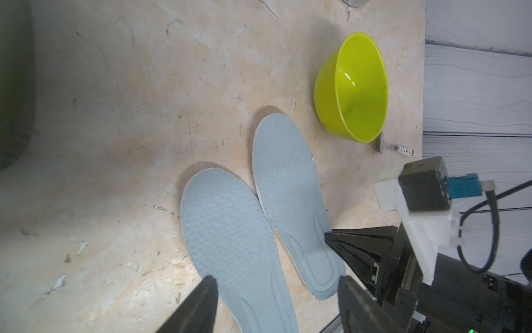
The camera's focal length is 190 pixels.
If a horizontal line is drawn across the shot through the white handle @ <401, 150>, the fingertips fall below it.
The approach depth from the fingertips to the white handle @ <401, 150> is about 307 mm.
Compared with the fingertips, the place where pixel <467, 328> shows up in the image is lower.
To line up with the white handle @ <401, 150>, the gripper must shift right.
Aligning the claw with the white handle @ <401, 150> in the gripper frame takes 274 mm right and 46 mm down.
